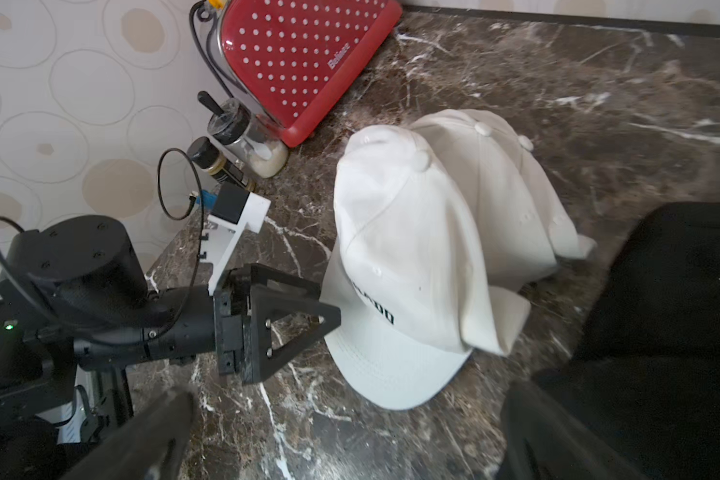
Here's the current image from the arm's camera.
| lateral correction for the black cap at (715, 302) | Right |
| the white caps at (430, 237) lateral side vs the fingertips | Right |
| the black cap at (715, 302) forward distance from tips along the gripper's axis | 5.7 cm |
| the white caps at (430, 237) offset from the jaw tips along pointing direction | 11.0 cm |
